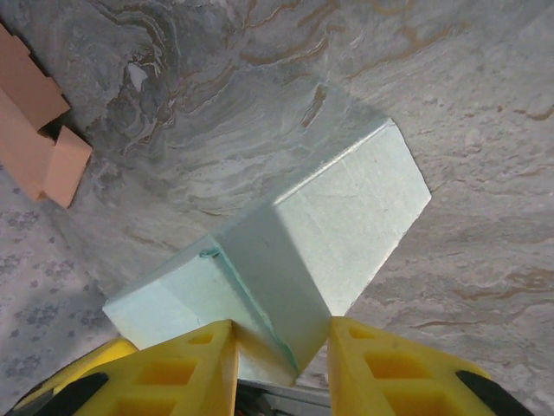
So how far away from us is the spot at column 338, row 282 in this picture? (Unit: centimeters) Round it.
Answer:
Looks like 10 cm.
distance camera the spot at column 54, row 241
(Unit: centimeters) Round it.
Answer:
The spot at column 54, row 241 sits about 67 cm away.
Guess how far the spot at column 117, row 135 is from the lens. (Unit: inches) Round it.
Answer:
Around 12 in.
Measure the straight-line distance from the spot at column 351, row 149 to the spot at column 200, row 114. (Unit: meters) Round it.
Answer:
It comes to 0.13 m.
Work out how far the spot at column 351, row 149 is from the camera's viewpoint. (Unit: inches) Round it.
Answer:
Estimated at 5 in.
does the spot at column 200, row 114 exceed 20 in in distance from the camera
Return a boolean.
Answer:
False
